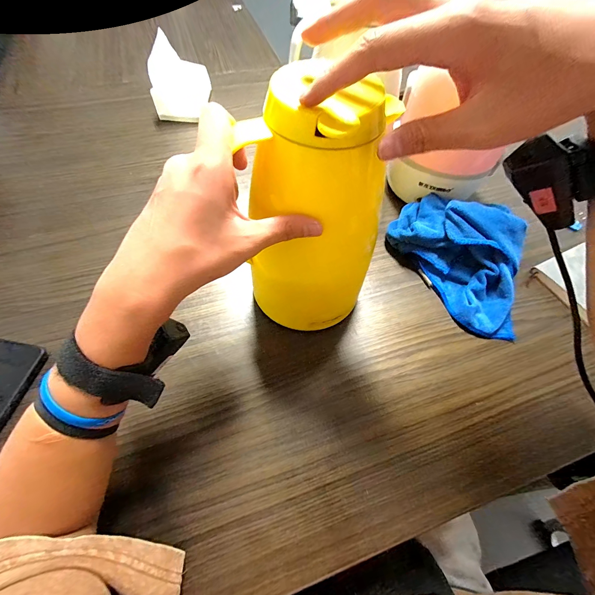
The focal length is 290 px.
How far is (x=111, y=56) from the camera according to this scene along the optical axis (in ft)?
2.541

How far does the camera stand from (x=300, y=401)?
35.4cm

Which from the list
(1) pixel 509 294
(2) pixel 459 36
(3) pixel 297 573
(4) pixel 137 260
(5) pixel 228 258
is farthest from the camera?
(1) pixel 509 294

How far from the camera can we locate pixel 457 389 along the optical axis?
1.205 ft

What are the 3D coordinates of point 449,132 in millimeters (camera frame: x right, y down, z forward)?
(94, -102, 181)

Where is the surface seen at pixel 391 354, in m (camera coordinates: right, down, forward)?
(0.124, 0.076, 0.387)

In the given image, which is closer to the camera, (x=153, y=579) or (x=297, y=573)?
(x=153, y=579)

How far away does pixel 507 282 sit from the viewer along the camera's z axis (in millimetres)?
406

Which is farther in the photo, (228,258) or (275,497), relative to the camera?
(275,497)

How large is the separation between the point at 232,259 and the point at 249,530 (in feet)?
0.875

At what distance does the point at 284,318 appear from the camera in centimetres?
38.0

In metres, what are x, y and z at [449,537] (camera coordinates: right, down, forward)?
(0.212, 0.335, 0.408)

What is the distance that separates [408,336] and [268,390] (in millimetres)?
200

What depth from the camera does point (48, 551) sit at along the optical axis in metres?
0.206

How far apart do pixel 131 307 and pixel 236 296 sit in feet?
0.759

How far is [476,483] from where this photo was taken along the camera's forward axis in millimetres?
325

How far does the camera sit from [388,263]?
1.531 ft

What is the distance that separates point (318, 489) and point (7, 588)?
24.0cm

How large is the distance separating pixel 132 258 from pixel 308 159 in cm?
14.8

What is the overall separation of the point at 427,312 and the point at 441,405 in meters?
0.127

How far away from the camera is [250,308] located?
16.27 inches

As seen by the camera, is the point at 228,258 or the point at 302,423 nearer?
the point at 228,258

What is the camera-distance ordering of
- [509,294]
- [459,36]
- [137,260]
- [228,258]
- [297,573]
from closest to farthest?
[459,36], [137,260], [228,258], [297,573], [509,294]
